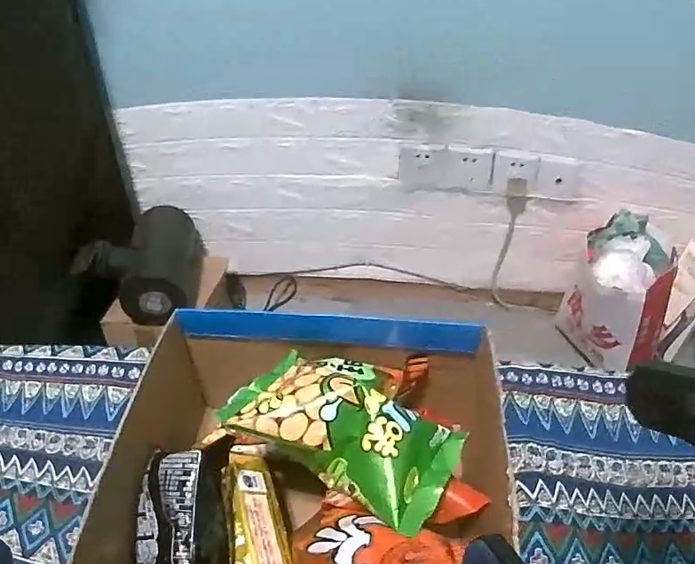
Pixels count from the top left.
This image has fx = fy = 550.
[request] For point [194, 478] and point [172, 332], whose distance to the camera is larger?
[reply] Point [172, 332].
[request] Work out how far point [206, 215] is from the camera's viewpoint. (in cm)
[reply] 103.7 cm.
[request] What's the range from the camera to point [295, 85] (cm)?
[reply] 87.4 cm.
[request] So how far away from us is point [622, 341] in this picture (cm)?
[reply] 86.8 cm.
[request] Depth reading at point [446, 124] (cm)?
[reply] 90.6 cm.
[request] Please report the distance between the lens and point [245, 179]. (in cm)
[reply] 98.6 cm.
